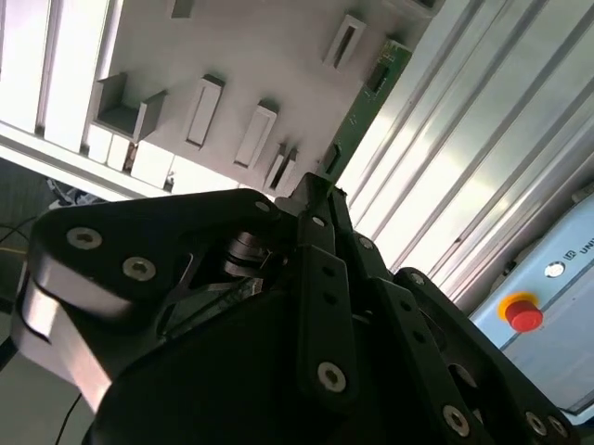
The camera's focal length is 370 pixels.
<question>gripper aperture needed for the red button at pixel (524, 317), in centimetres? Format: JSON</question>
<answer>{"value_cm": 3.2}</answer>
